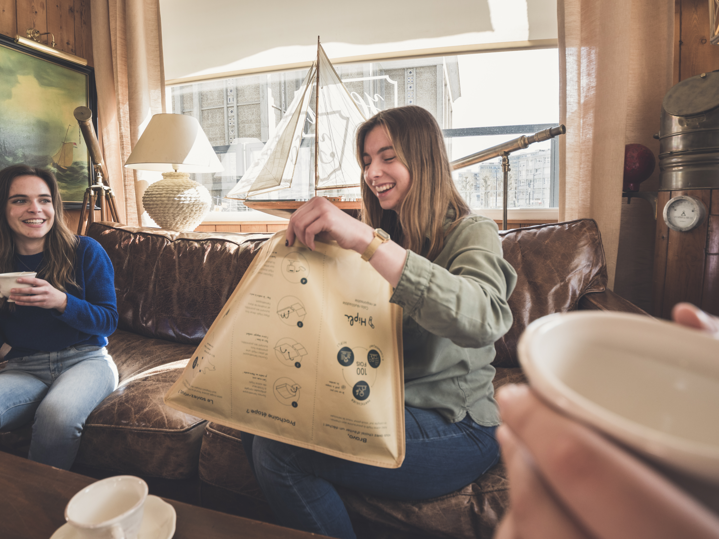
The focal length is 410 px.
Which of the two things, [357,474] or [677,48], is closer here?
[357,474]

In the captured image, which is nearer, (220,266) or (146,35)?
(220,266)

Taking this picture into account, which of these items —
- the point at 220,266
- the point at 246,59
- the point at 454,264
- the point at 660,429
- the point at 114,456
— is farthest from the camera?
the point at 246,59

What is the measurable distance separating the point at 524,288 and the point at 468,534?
2.86 feet

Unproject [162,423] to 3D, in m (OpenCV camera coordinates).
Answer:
(-0.59, 0.46, 1.25)

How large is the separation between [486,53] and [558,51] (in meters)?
0.44

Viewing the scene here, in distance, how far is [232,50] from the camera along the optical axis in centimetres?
282

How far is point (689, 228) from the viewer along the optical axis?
151 centimetres

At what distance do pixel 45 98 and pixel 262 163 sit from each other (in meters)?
1.56

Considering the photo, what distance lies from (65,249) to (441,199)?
54.3 inches

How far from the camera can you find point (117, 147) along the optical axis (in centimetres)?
303

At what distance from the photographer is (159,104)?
2.93 m

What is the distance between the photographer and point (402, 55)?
2445 mm

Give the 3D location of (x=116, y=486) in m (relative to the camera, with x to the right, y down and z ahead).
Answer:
(-0.38, 0.34, 0.64)

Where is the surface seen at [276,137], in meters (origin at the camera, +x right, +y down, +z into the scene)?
(-0.52, -0.82, 2.58)

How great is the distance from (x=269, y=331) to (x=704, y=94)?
174cm

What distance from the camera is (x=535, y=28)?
219cm

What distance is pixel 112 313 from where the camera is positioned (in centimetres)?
152

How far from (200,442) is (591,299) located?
55.1 inches

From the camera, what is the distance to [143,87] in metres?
2.83

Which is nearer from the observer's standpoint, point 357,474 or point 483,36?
point 357,474

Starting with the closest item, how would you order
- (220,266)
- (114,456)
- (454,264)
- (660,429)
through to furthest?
(660,429) < (454,264) < (114,456) < (220,266)

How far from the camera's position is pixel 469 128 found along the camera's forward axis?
2498 mm
